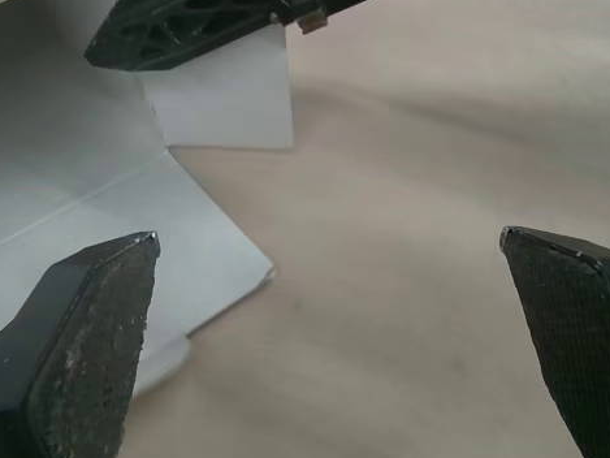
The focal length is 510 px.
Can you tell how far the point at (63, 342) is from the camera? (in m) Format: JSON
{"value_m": 0.062}
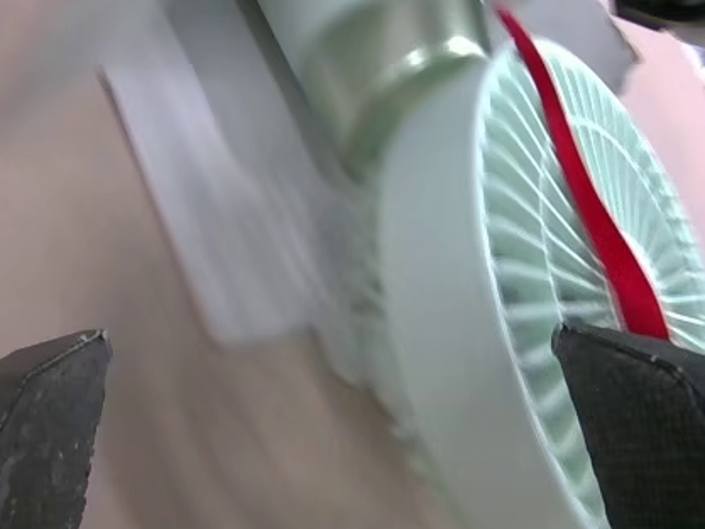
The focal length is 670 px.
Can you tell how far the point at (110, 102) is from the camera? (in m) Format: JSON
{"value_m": 0.177}
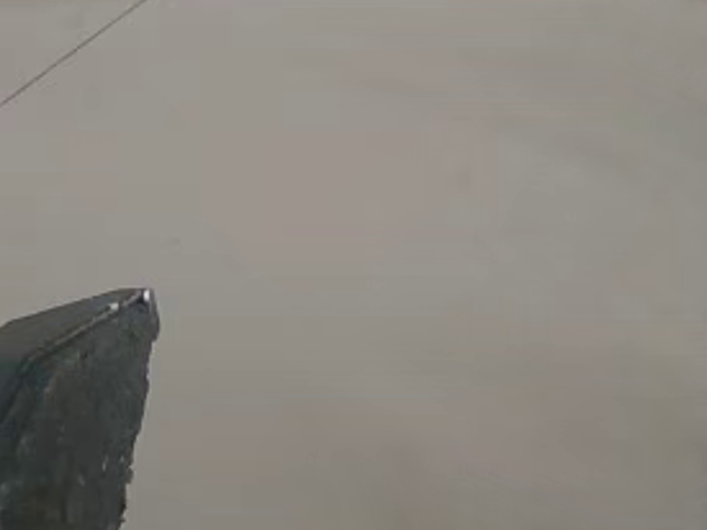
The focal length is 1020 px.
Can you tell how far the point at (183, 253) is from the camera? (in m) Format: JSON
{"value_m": 0.232}
